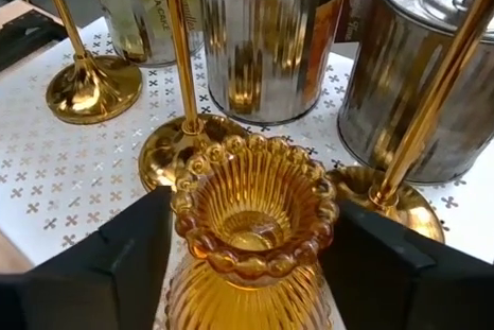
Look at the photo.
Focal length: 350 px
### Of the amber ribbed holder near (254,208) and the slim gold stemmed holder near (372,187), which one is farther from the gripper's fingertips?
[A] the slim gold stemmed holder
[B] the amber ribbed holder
A

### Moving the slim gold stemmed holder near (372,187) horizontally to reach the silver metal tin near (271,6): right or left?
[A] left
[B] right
A

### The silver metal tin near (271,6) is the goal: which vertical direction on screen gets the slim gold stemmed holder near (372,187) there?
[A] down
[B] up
B

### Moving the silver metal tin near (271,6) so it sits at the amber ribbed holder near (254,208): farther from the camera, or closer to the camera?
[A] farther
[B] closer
B

